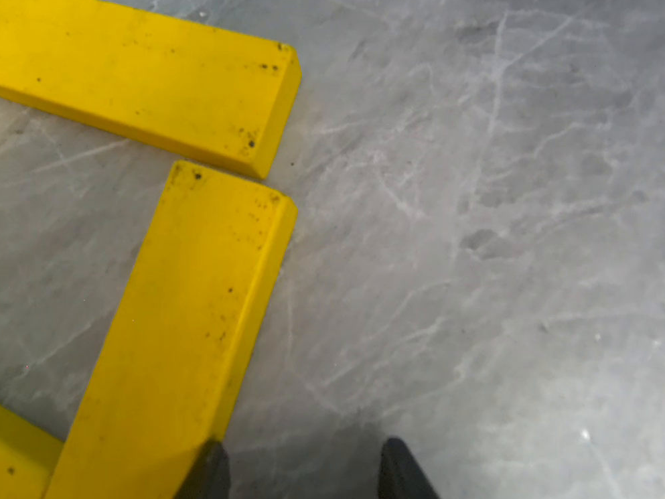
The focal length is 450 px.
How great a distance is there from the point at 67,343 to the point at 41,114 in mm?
64

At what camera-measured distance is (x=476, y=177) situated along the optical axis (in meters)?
0.110

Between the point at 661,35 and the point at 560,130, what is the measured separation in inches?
1.30

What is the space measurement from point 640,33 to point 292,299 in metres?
0.105

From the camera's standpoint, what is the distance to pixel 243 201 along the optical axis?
100mm

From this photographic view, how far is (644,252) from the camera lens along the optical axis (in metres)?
0.104

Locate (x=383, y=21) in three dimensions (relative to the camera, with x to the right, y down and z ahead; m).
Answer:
(0.013, -0.058, 0.119)

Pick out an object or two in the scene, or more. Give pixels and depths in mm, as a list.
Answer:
- yellow block (191, 365): 96 mm

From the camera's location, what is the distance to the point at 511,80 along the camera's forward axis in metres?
0.113

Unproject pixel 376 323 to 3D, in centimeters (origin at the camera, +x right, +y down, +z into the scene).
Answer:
(1.0, 1.6, 10.8)

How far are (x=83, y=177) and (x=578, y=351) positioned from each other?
0.131 metres

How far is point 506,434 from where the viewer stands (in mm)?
102

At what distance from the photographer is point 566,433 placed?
0.101 metres

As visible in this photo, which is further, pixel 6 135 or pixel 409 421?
pixel 6 135

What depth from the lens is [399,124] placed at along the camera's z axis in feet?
0.375

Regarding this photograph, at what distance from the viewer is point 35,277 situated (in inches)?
4.71

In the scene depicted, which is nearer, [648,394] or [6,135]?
[648,394]
